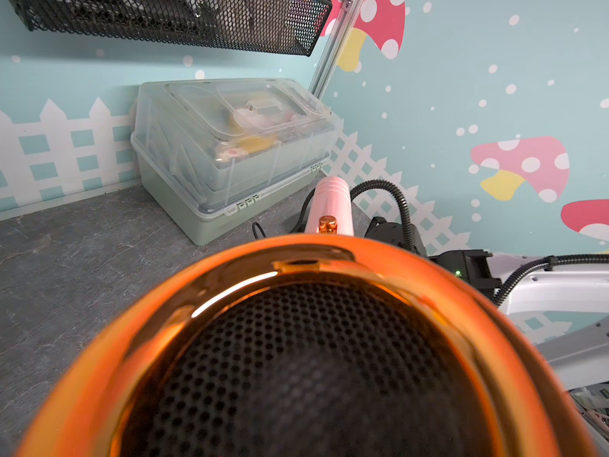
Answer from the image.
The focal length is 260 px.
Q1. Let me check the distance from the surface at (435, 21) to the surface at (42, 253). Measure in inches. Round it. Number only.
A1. 34

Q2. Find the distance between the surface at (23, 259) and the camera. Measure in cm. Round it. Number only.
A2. 38

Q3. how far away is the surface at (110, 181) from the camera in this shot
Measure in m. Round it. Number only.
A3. 0.53

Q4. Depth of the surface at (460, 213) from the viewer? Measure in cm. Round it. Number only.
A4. 68

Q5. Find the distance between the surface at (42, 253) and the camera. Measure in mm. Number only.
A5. 398

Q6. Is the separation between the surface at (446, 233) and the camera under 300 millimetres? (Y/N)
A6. N.

